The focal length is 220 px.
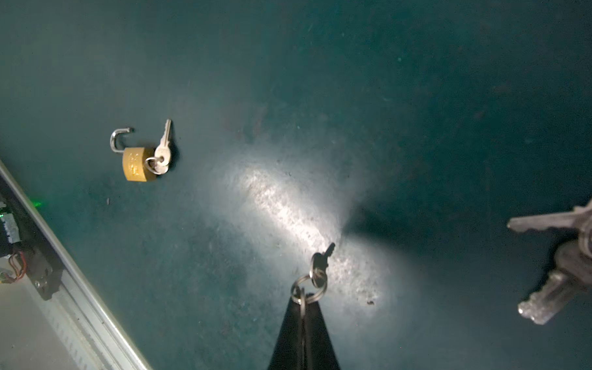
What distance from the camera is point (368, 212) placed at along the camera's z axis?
118 mm

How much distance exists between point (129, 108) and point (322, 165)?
168mm

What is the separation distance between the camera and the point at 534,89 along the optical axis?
8.3 centimetres

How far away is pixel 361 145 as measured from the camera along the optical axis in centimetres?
11.4

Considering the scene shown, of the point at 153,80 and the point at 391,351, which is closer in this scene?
the point at 391,351

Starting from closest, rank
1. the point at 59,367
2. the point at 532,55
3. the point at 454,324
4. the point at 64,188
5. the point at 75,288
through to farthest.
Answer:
the point at 532,55 < the point at 454,324 < the point at 64,188 < the point at 75,288 < the point at 59,367

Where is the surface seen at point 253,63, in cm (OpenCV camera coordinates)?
(-2.5, -6.8, 13.1)

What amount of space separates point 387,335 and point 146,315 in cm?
22.5

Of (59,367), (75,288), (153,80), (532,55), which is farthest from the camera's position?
(59,367)

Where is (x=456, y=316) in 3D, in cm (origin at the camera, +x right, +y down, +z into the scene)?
(8.1, 6.3, 11.0)

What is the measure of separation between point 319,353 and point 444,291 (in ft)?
0.27

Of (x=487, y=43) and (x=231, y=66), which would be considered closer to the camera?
(x=487, y=43)

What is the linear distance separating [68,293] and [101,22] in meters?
0.30

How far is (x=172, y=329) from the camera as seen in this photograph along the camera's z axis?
21.0cm

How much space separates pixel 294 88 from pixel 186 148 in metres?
0.09

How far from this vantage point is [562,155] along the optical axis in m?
0.08

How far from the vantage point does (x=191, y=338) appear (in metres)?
0.20

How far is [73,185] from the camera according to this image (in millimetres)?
238

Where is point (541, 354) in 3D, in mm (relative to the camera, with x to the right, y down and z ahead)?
(113, 73, 97)

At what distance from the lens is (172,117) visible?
165 millimetres

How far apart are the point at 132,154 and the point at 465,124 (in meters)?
0.22

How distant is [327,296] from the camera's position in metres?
0.14

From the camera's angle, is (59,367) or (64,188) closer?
(64,188)
